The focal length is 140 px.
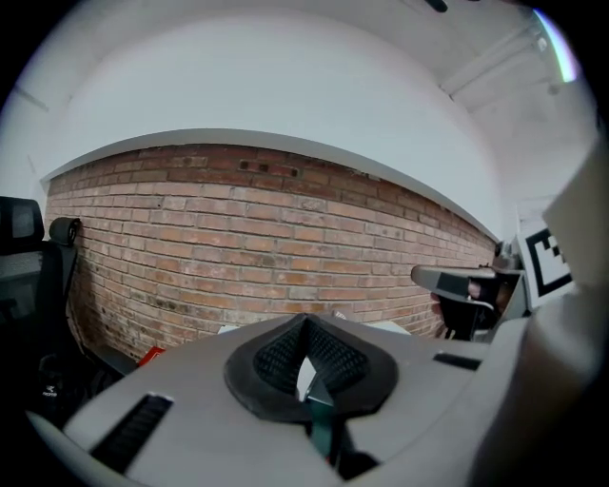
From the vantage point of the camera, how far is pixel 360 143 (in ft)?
1.395

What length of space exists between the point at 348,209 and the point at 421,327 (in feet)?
3.086

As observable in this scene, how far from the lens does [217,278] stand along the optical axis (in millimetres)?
480

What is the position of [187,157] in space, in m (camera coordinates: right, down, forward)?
(-0.472, -0.350, 0.435)

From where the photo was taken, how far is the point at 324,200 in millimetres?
555

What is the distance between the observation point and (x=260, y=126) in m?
0.358

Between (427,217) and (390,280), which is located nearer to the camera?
(390,280)

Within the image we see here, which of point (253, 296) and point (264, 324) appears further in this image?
point (253, 296)

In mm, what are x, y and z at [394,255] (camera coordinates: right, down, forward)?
(440, 58, 637)

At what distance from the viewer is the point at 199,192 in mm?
456

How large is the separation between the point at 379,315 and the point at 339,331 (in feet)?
2.378

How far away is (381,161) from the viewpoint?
445 millimetres

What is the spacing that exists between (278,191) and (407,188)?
67.2 centimetres

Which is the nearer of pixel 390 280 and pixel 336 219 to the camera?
pixel 336 219

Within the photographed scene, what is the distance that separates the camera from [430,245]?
2.310ft

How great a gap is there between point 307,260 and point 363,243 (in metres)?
0.258

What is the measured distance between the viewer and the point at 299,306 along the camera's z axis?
1.788ft

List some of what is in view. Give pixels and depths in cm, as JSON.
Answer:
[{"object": "brick wall", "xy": [239, 248], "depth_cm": 49.4}]
